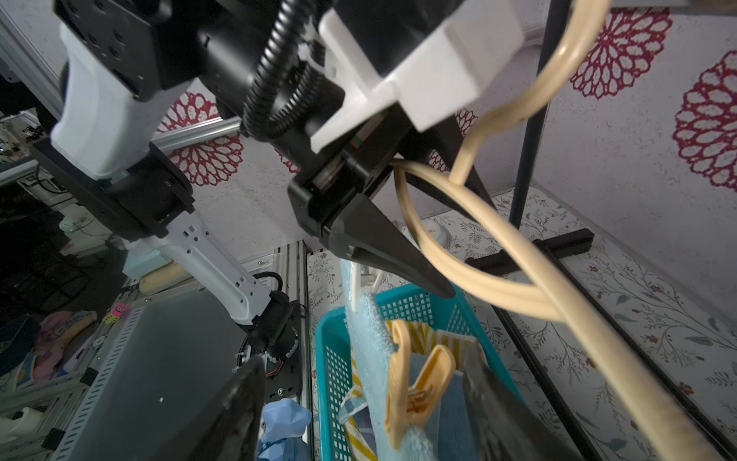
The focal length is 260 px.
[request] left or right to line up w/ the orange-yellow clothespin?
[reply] Going by the photo, right.
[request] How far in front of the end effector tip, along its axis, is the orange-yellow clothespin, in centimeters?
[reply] I'd say 1.9 cm.
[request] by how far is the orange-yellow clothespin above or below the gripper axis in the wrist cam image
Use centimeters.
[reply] Move 3.4 cm down.
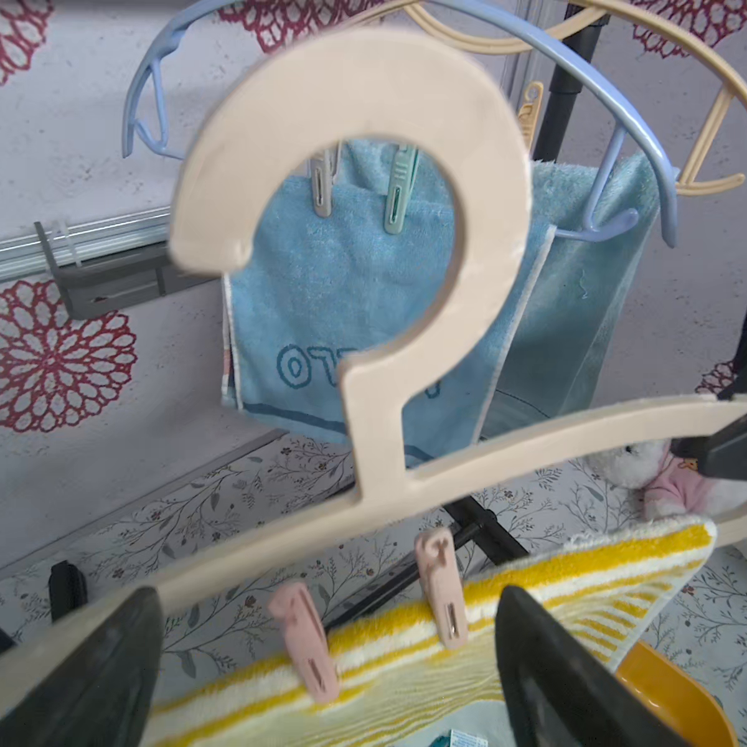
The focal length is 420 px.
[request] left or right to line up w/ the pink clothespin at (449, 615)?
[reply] Going by the photo, right.
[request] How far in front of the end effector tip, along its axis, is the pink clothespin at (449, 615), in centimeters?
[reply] I'd say 4.3 cm.
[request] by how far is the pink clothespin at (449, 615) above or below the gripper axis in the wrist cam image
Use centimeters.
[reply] Move 6.7 cm down.
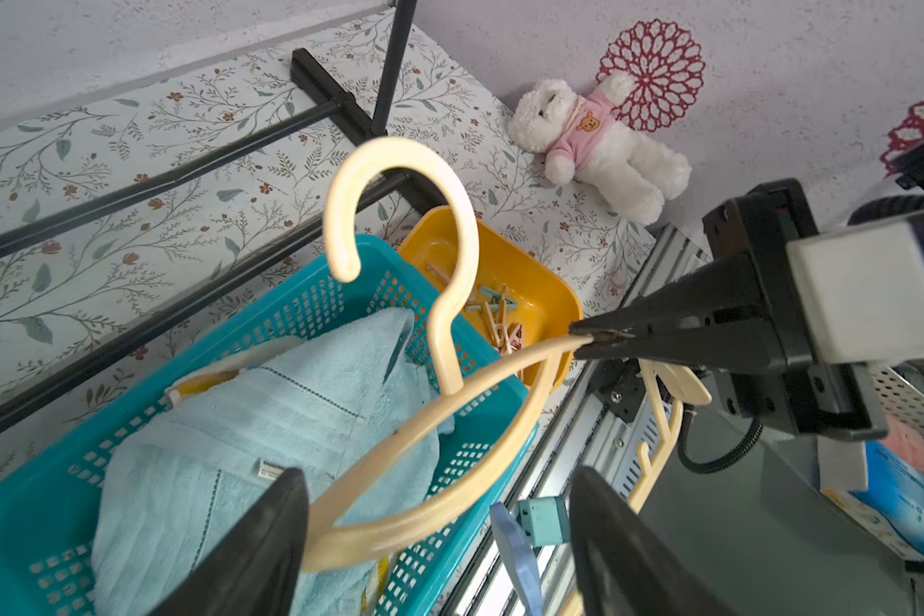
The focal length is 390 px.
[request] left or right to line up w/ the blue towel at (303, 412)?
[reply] Going by the photo, left.
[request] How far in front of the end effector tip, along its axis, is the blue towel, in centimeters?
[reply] I'd say 16.1 cm.
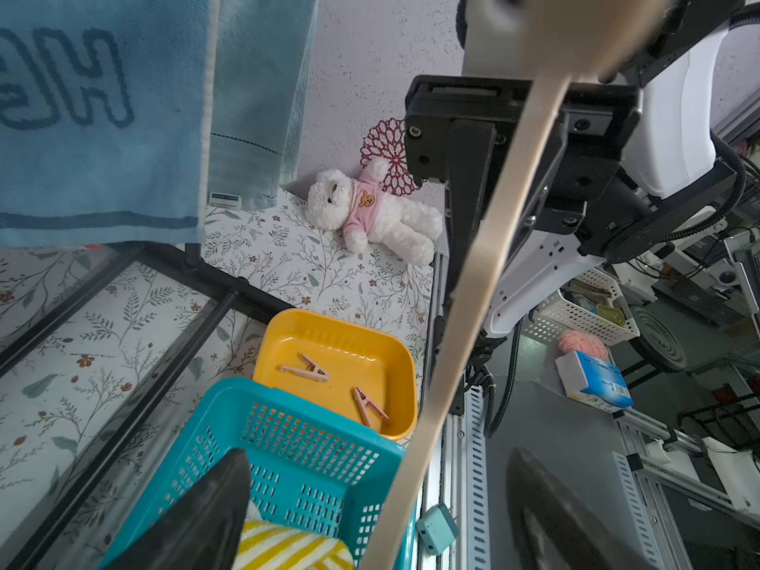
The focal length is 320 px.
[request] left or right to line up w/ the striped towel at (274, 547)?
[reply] Going by the photo, left.
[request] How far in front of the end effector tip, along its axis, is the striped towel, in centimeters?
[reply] I'd say 9.8 cm.
